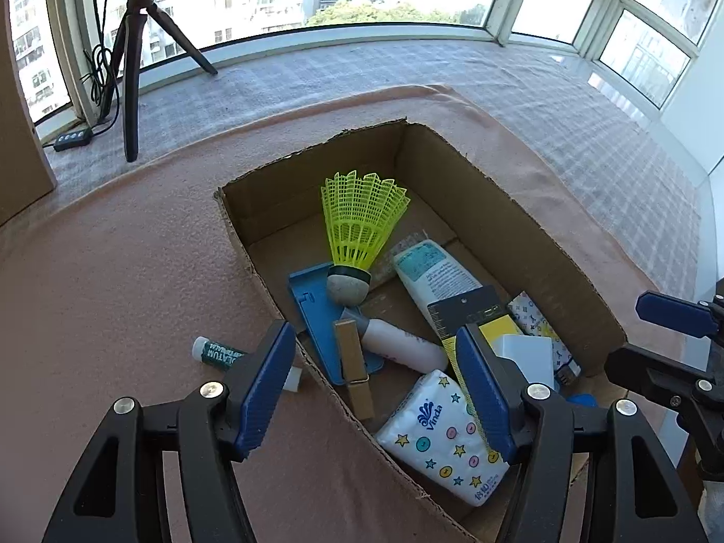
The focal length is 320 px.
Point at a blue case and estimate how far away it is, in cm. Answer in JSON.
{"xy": [308, 284], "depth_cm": 20.6}
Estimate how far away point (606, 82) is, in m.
0.864
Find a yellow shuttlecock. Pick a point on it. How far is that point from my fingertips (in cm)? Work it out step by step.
Where the fingertips would meet: at (375, 325), depth: about 13.1 cm
Yellow shuttlecock: at (363, 211), depth: about 19.7 cm
Forward = object depth - fingertip depth = 19.7 - 13.1 = 6.6 cm
Right of the fingertips: about -0.7 cm
Down from the fingertips: about -5.3 cm
Total distance = sqrt(forward^2 + right^2 + down^2) = sqrt(6.6^2 + (-0.7)^2 + (-5.3)^2) = 8.5 cm
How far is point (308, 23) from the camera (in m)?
0.456
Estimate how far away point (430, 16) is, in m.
0.587
